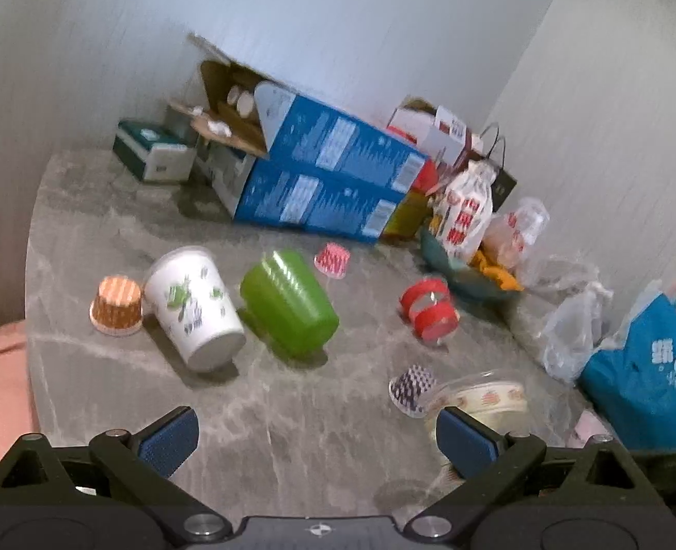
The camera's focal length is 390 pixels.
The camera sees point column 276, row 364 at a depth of 13 inches.
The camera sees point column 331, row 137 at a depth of 21 inches.
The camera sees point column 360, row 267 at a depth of 24 inches.
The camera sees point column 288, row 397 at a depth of 12 inches.
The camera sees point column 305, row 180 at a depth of 22 inches.
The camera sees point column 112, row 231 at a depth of 15 inches.
